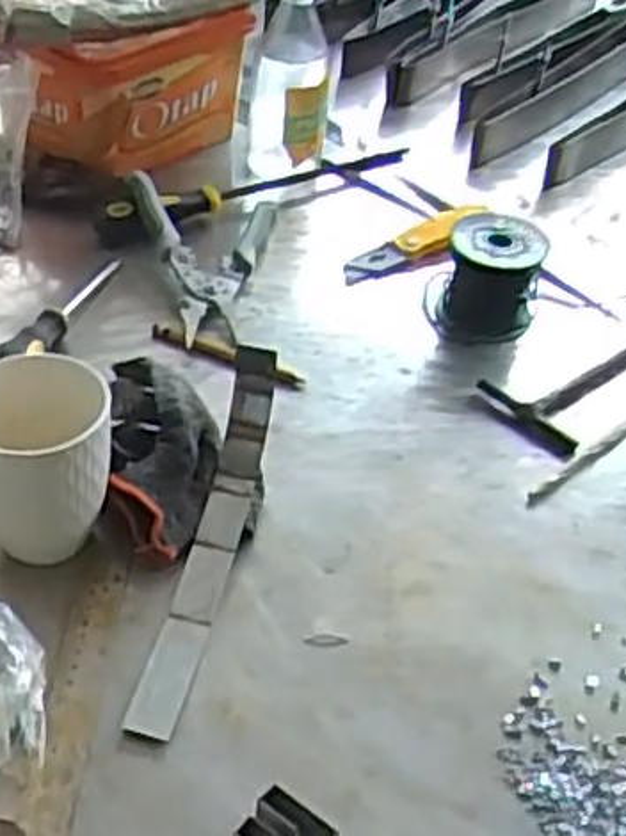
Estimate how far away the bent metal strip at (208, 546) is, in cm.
62.4
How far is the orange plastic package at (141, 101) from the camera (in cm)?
98.4
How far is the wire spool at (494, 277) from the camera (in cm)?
82.7
